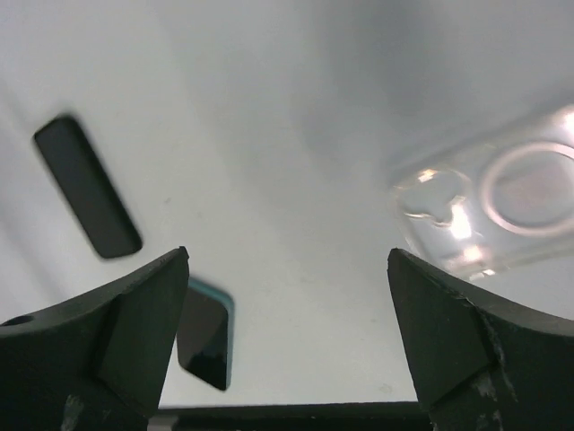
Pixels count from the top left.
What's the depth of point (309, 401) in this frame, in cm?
Roughly 35.5 cm from the viewpoint.
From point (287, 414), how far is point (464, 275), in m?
That's roughly 0.266 m.
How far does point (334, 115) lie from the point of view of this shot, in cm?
Point (334, 115) sits about 22.5 cm away.
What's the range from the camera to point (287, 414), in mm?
386 mm.
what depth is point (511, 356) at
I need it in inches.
2.7 in.
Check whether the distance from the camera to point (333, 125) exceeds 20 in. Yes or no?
No.
